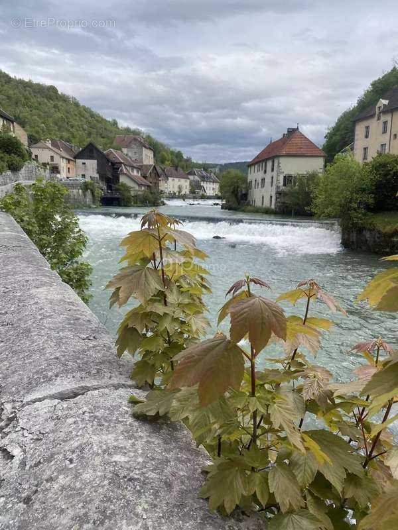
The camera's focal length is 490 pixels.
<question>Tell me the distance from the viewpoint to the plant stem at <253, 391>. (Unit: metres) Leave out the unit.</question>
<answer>1.12</answer>
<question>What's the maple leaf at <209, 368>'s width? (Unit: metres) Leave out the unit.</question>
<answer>0.13</answer>
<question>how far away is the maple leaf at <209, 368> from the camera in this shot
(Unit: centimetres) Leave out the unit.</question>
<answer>107</answer>
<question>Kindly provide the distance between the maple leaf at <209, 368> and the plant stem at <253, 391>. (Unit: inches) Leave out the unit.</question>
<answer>5</answer>
